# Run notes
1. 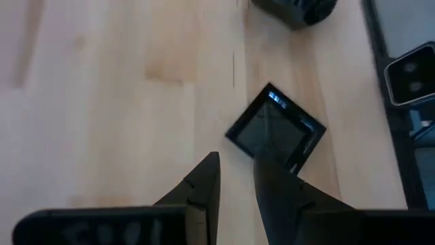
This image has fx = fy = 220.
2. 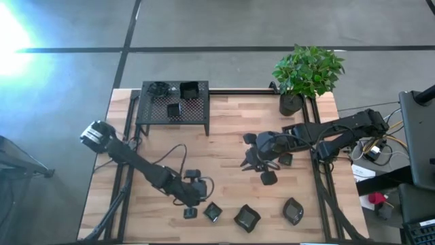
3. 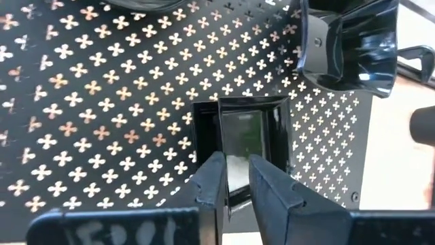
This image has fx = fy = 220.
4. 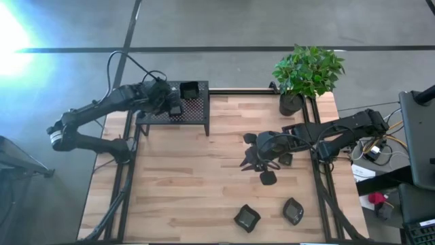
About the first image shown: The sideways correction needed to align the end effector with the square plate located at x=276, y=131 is 3.6 centimetres right.
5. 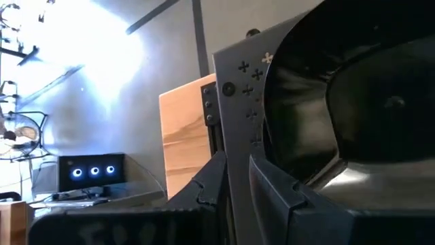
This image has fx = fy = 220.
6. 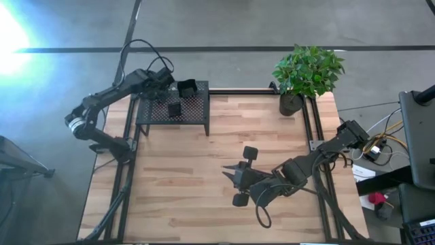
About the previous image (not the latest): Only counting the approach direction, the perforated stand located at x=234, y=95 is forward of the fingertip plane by 4.6 centimetres.
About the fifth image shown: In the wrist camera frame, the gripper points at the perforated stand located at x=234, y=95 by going up.
